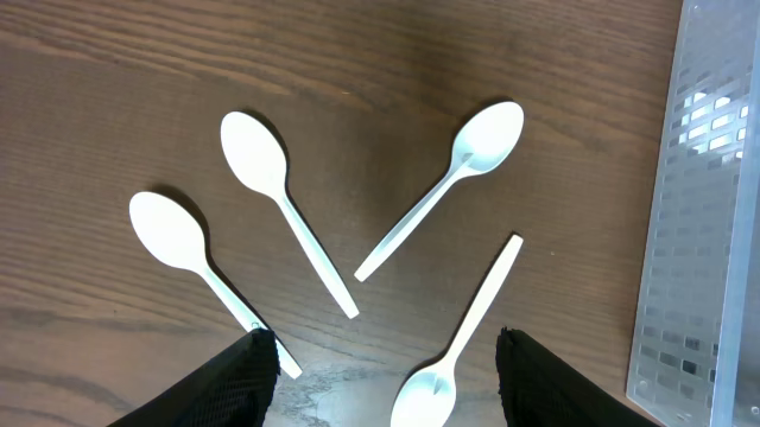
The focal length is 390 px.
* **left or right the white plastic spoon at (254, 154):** Left
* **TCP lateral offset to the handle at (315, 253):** Left 5 centimeters
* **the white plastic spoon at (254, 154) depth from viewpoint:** 27 centimeters
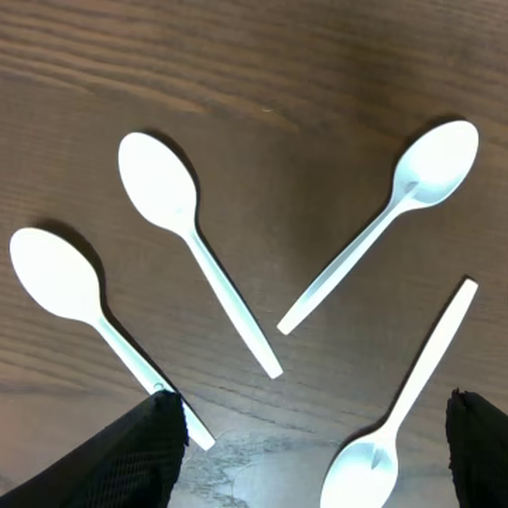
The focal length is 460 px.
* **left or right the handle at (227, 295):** Left
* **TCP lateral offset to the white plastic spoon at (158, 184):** Left 9 centimeters
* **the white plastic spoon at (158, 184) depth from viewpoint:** 27 centimeters
